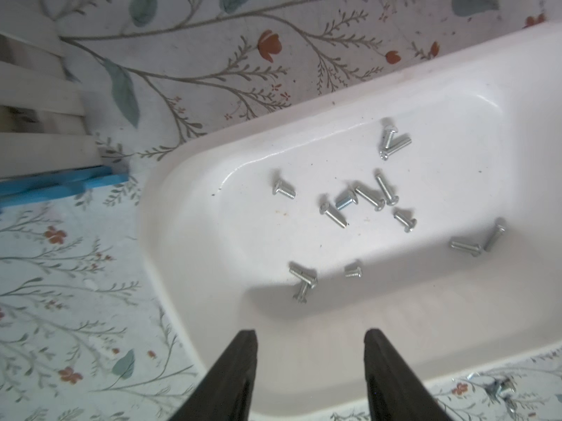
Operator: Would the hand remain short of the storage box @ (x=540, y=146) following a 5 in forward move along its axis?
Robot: no
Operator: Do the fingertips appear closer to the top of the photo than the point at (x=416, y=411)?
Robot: yes
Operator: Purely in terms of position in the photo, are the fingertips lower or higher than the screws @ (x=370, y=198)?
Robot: lower
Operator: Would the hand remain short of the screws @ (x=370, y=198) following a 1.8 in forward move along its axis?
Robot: yes
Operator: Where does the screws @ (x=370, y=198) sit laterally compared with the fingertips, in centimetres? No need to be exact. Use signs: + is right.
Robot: 4
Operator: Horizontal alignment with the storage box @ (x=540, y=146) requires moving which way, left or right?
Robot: right
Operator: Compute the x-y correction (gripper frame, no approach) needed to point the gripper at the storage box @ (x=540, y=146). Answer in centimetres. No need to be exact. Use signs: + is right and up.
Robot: 14, 5
